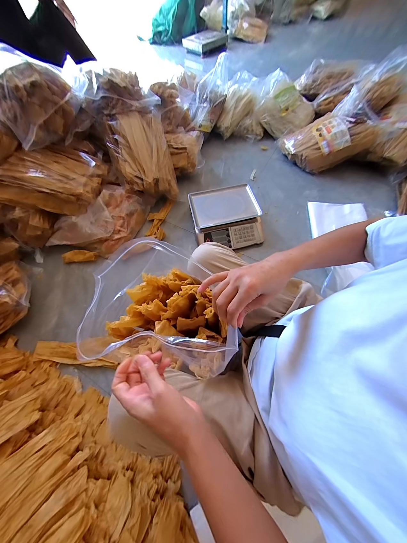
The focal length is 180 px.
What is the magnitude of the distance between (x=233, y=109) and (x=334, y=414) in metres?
1.611

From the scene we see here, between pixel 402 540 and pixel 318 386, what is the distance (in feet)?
0.321

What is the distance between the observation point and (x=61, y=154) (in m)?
0.869

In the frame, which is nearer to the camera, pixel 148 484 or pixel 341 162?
pixel 148 484

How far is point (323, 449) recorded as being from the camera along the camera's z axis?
17.2 centimetres

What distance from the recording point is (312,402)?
20.2cm

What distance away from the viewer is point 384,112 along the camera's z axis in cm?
99.8

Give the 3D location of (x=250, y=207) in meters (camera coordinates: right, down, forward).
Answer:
(0.231, -0.319, 0.903)

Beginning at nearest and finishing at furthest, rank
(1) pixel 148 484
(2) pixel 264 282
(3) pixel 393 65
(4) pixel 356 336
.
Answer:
1. (4) pixel 356 336
2. (2) pixel 264 282
3. (1) pixel 148 484
4. (3) pixel 393 65

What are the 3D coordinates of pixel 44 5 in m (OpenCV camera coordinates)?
(-0.959, -1.604, 1.097)

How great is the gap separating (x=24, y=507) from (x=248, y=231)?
106.2cm

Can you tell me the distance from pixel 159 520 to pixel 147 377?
537 mm

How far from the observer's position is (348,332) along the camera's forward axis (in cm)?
20.6

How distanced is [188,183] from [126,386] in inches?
46.60

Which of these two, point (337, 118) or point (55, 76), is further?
point (337, 118)

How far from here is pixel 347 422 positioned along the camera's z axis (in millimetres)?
167

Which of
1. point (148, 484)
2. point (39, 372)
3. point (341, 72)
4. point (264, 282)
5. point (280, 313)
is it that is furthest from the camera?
point (341, 72)

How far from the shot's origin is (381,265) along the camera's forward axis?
0.295 metres

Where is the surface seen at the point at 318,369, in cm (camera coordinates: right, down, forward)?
(13.5, 11.5, 21.3)

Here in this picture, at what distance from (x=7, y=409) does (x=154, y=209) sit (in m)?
0.952

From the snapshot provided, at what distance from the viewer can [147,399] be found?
0.227 metres

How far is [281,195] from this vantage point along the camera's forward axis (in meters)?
1.052

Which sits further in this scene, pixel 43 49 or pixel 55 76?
pixel 43 49
